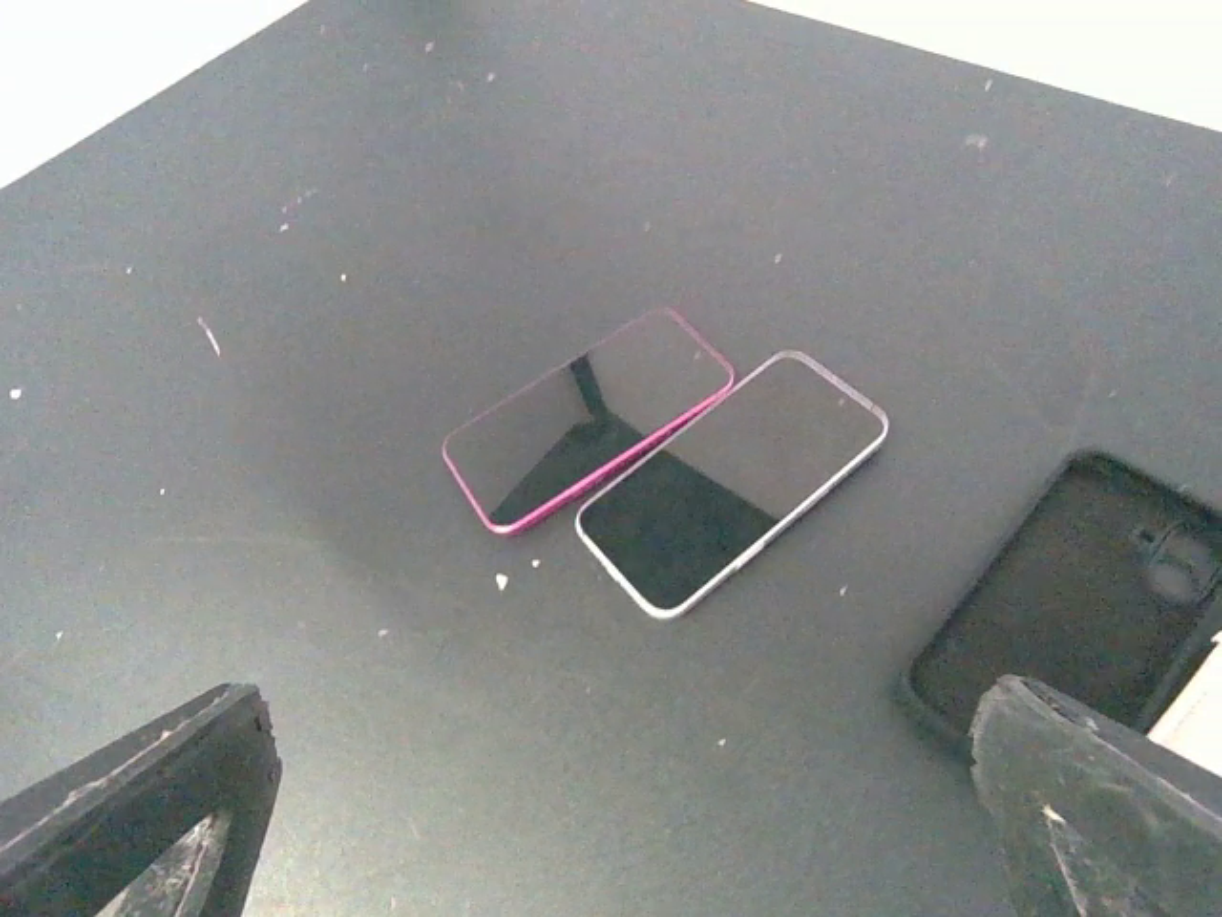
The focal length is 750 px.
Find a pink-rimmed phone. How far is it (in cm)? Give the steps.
Pixel: (541, 447)
Edge pixels: (466, 495), (706, 342)
Size in pixels = √((706 − 466)² + (495 − 342)²) = 285 px
Physical size ≈ 14.9 cm
Distance from the camera = focal length × physical size ÷ size in pixels = 750 × 14.9 ÷ 285 = 39.2 cm
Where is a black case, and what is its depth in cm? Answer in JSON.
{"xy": [1096, 602], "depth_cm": 29.9}
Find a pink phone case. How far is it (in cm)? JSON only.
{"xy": [659, 434], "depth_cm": 37.1}
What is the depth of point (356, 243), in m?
0.50
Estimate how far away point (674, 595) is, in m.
0.33
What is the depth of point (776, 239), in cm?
44.2
